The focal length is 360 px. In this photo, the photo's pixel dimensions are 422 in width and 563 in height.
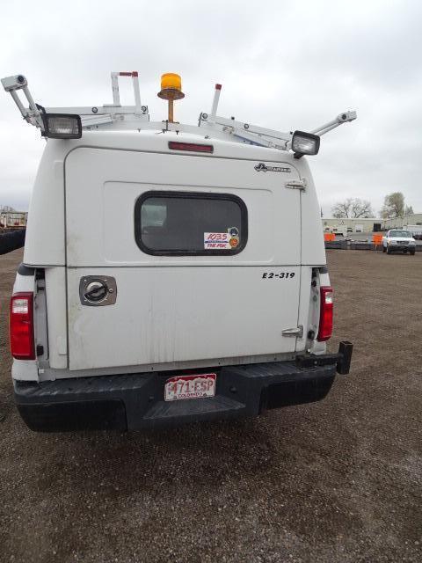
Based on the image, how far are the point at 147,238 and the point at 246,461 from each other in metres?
1.96

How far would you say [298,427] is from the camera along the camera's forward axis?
346cm

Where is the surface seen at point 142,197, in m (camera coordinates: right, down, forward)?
(-0.47, -0.58, 2.47)

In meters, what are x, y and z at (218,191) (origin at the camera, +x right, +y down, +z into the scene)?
(0.05, -0.66, 2.63)

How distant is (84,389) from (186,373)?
74cm

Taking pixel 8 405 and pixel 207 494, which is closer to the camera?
pixel 207 494

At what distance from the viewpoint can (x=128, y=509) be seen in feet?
7.94

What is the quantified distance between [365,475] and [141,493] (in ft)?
5.65

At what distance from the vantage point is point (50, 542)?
216 cm

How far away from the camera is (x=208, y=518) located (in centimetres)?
237

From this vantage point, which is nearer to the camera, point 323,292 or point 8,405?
point 323,292

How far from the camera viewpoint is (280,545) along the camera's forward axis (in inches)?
85.9

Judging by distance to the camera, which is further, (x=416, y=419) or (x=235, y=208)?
(x=416, y=419)

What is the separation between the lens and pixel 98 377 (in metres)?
2.55

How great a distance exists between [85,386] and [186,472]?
107 cm

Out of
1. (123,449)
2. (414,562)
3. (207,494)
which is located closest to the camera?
(414,562)

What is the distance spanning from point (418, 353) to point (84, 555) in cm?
523

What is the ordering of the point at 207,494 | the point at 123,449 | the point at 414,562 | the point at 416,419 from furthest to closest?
the point at 416,419 → the point at 123,449 → the point at 207,494 → the point at 414,562

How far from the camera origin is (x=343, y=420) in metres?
3.59

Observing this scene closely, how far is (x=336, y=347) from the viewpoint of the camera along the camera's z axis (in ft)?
18.2

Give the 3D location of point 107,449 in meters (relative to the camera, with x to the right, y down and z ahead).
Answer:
(-0.88, 1.42, 3.05)

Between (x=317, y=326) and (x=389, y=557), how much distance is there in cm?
152

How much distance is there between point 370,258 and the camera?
22453mm
